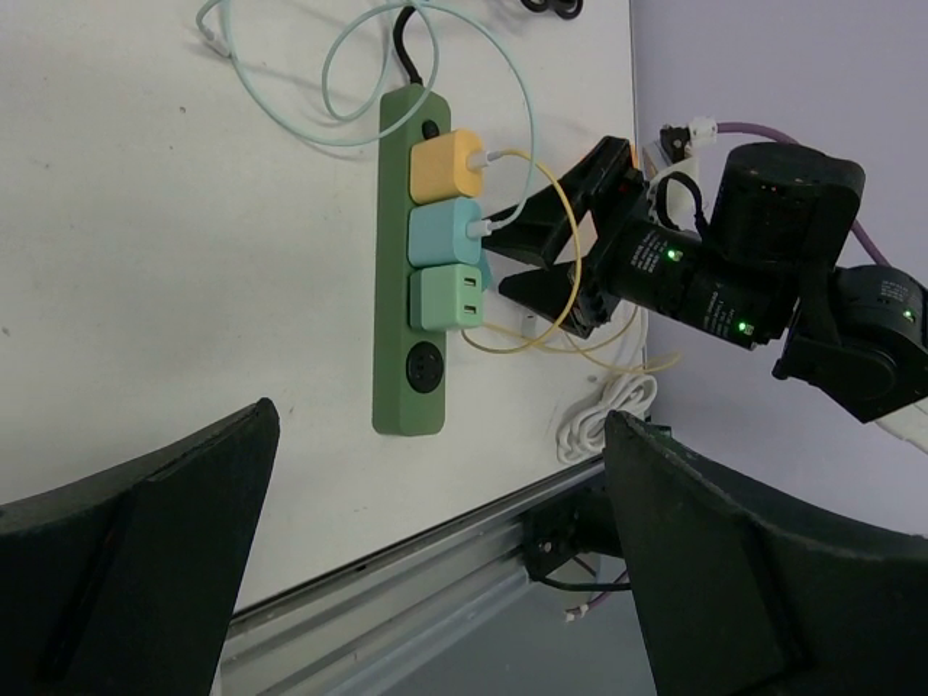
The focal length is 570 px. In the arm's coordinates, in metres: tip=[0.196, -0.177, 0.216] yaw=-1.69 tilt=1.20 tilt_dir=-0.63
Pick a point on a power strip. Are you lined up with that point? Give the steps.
Power strip: at (411, 369)
Spot straight below the gripper: (124, 400)
Gap right in the picture ~ 0.168 m
Gap up in the picture ~ 0.021 m
Picture right, in the arm's axes = (cos(yaw), sin(yaw)) = (cos(-1.69), sin(-1.69)) = (-0.119, -0.993)
Picture up, in the arm's axes = (-sin(yaw), cos(yaw)) = (0.993, -0.119)
Move = gap right * picture right + gap up * picture up = 0.168 * (-0.119, -0.993) + 0.021 * (0.993, -0.119) = (0.001, -0.169) m
New position = tip + move = (0.196, -0.177) + (0.001, -0.169) = (0.197, -0.346) m
Length of the move = sqrt(0.001**2 + (-0.169)**2) = 0.169 m
Lined up (within 0.02 m)? 0.169 >= 0.02, so no
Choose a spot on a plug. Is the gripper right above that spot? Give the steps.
Plug: at (445, 293)
Spot straight below the gripper: (124, 400)
Gap right in the picture ~ 0.159 m
Gap up in the picture ~ 0.068 m
Picture right, in the arm's axes = (cos(yaw), sin(yaw)) = (cos(-1.69), sin(-1.69)) = (-0.119, -0.993)
Picture up, in the arm's axes = (-sin(yaw), cos(yaw)) = (0.993, -0.119)
Move = gap right * picture right + gap up * picture up = 0.159 * (-0.119, -0.993) + 0.068 * (0.993, -0.119) = (0.049, -0.166) m
New position = tip + move = (0.196, -0.177) + (0.049, -0.166) = (0.245, -0.343) m
Length of the move = sqrt(0.049**2 + (-0.166)**2) = 0.173 m
Lined up (within 0.02 m)? 0.173 >= 0.02, so no
